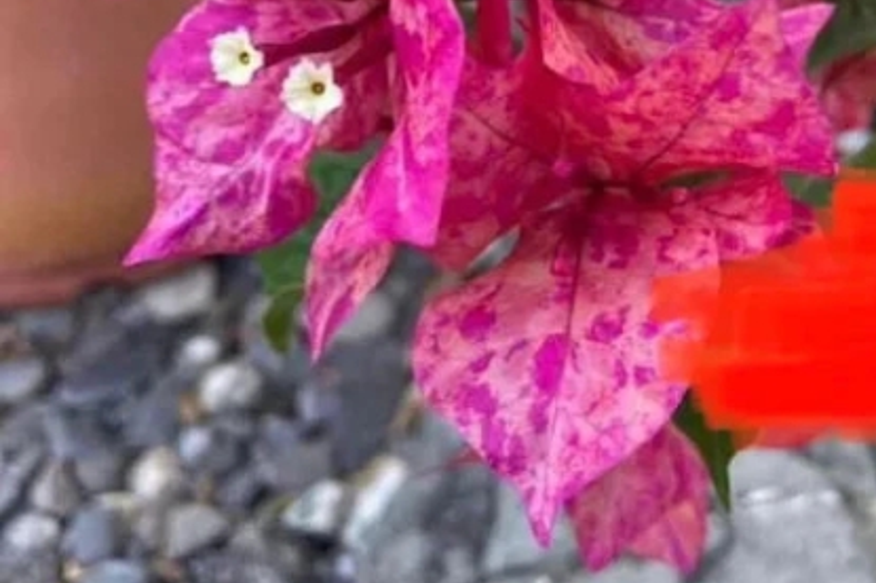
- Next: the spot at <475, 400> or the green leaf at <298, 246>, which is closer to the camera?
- the spot at <475, 400>
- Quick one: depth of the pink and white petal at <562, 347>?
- 29.7 cm
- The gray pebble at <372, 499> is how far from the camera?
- 45.4 cm
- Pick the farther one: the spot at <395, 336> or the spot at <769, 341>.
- the spot at <395, 336>
